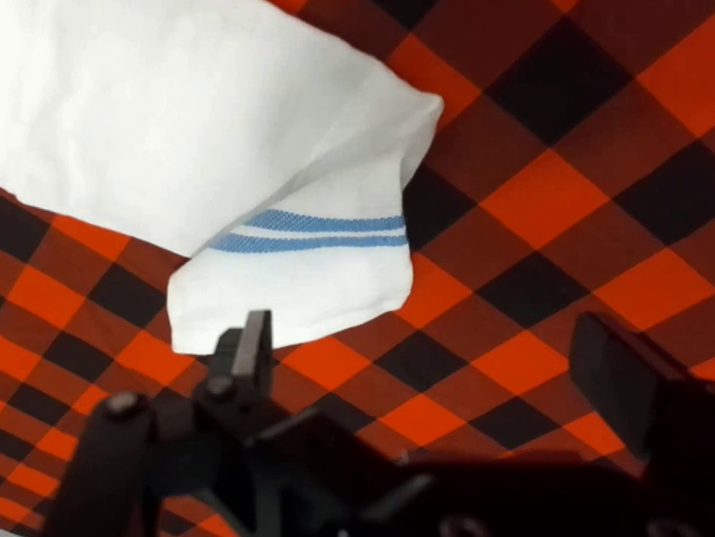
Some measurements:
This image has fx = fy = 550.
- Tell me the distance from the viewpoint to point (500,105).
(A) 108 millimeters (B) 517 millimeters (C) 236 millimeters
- C
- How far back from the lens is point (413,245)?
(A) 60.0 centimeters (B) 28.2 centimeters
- B
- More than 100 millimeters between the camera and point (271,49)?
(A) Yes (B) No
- A
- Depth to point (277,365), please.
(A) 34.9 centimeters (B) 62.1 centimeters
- A
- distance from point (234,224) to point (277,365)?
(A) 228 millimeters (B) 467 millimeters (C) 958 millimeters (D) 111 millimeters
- D
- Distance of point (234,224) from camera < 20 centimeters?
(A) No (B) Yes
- A
